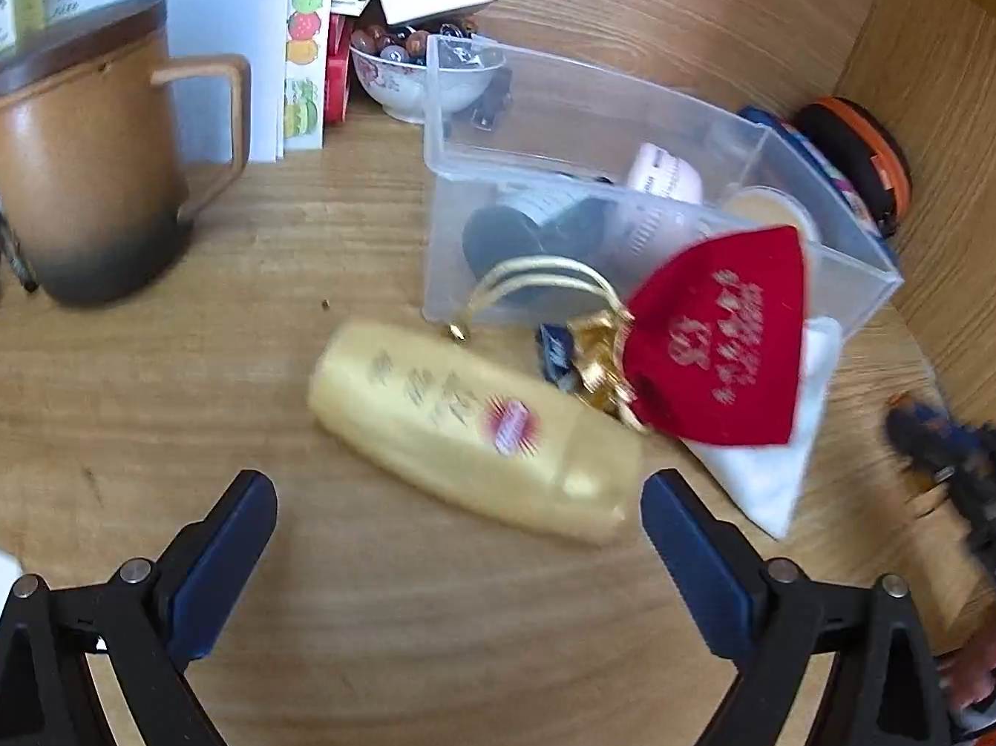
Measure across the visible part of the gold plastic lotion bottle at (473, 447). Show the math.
Physical size ~ 4.4 cm
Opposite edges: (451, 502), (506, 369)
Size in pixels = sqrt((506 - 451)**2 + (502 - 369)**2) = 144 px
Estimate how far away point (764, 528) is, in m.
0.145
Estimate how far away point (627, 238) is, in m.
0.146
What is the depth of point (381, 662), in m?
0.104
